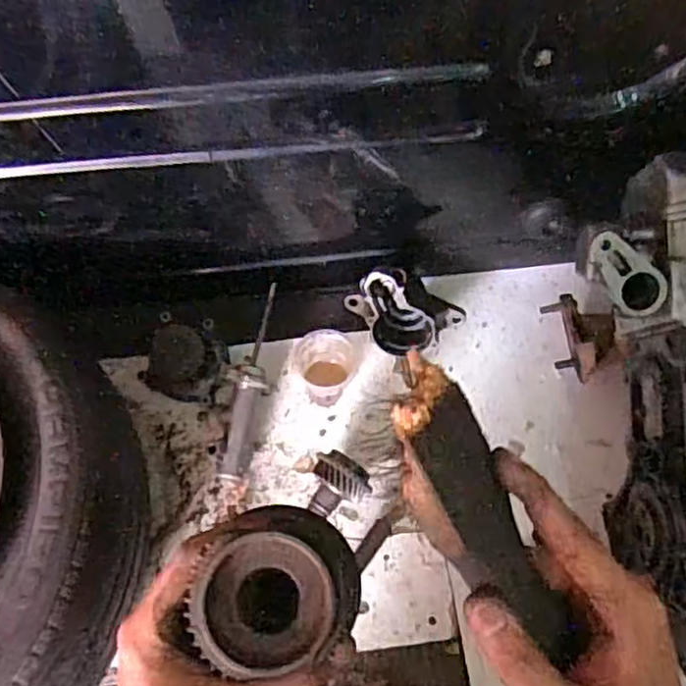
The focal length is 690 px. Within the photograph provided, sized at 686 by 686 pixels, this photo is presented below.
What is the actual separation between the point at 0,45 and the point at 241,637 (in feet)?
1.65

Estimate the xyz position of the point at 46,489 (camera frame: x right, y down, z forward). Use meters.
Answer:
(-0.256, 0.126, 0.595)

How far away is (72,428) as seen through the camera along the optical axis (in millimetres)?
625

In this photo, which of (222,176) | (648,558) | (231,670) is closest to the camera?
(231,670)

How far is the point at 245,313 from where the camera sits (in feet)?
2.69

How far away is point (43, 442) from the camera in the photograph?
0.61 meters

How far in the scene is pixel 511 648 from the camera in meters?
0.27

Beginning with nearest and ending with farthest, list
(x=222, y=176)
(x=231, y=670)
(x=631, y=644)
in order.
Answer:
1. (x=631, y=644)
2. (x=231, y=670)
3. (x=222, y=176)

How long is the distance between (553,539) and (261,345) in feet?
1.86

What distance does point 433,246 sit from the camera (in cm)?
84.3

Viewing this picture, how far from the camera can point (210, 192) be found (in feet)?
2.51

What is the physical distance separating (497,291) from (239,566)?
0.63 metres

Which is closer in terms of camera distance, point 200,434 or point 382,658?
point 382,658

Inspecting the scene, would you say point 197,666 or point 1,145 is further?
point 1,145

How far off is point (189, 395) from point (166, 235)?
0.19 meters

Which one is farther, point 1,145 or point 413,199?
point 413,199

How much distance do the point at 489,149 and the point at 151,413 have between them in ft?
1.62

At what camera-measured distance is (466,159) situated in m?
0.78

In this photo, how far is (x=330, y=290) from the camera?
34.46 inches

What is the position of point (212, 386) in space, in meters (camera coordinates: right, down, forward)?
(-0.152, 0.050, 0.804)

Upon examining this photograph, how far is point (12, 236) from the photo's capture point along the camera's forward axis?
0.72m

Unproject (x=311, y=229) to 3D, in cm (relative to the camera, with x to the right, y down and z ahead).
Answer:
(-3.8, -13.8, 83.3)

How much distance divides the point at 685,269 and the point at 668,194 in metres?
0.07
